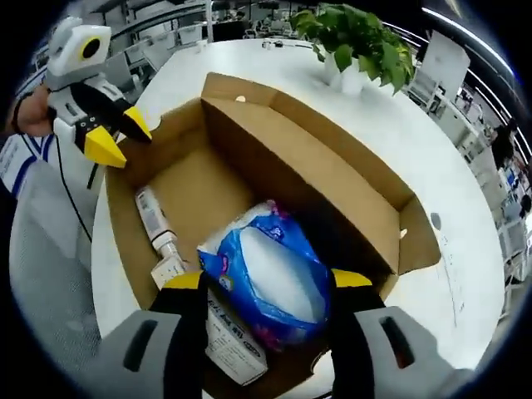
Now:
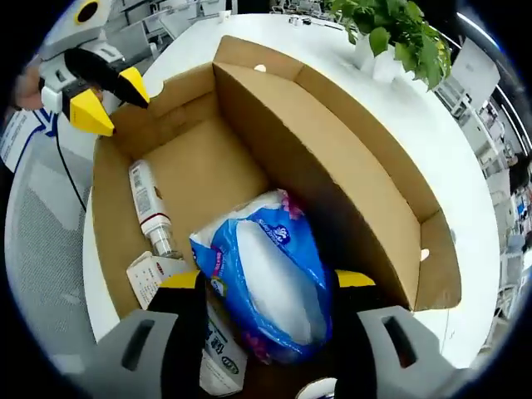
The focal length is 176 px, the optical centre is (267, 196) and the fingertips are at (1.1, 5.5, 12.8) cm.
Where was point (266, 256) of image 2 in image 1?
[264, 250]
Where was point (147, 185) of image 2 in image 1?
[154, 207]
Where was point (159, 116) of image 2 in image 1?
[157, 146]
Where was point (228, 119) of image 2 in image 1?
[218, 145]
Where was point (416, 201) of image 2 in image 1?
[391, 195]
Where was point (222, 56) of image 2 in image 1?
[208, 92]
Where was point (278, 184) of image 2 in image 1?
[266, 195]
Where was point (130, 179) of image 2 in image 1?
[137, 203]
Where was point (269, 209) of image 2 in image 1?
[263, 216]
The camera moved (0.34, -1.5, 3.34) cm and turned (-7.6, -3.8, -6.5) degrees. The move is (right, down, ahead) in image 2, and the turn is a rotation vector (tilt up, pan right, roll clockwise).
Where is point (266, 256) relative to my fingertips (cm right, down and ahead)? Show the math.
Match in image 1: (264, 250)
Lens distortion: small
With the camera's turn undone = (264, 250) rotated by (7.6, 3.8, 6.5) degrees = (271, 225)
Disparity in y = 225 − 256 = -31 px
Pixels from centre = 225 − 196 = 29 px
Depth = (focal length × move down − pixels from centre × move ahead) / disparity = (176 × (-1.5) − 29 × 3.34) / (-31) = (-264 − 96.86) / (-31) = -360.86 / (-31) = 11.6 cm
Right of the camera ≈ -0.1 cm
Down from the camera ≈ 4.2 cm
Offset = (right, down, depth) − fingertips = (-0.1, 4.2, 11.6) − (1.1, 5.5, 12.8) = (-1.2, -1.3, -1.2) cm
Between the fingers? maybe
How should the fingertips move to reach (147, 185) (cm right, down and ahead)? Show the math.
Match in image 1: (154, 207)
Lens distortion: too large to triangulate
Estimated depth ≈ 15.2 cm
Right of the camera ≈ -12.4 cm
Down from the camera ≈ -1.1 cm
Offset = (right, down, depth) − fingertips = (-12.4, -1.1, 15.2) − (1.1, 5.5, 12.8) = (-13.5, -6.6, 2.4) cm
Between the fingers? no
